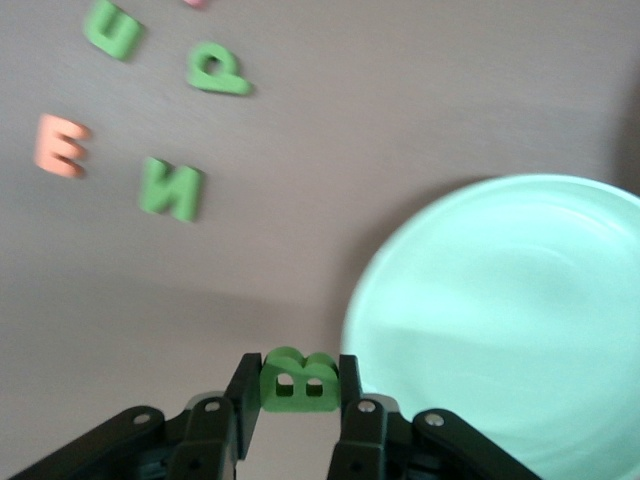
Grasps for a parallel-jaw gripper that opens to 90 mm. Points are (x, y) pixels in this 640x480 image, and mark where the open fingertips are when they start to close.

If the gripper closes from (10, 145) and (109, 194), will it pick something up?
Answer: Yes

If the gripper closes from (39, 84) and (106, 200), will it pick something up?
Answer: Yes

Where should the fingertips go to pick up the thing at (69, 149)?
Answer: [[31, 136], [100, 158]]

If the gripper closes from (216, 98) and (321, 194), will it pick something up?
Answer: No

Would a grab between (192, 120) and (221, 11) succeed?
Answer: Yes

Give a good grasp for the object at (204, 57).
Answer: [[217, 112], [226, 28]]

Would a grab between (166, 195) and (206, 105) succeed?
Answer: No

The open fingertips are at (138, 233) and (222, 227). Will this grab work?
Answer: No

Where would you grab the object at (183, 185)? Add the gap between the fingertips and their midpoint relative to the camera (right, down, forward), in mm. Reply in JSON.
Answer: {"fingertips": [[132, 180], [215, 198]], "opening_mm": 51, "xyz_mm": [-89, -32, 230]}

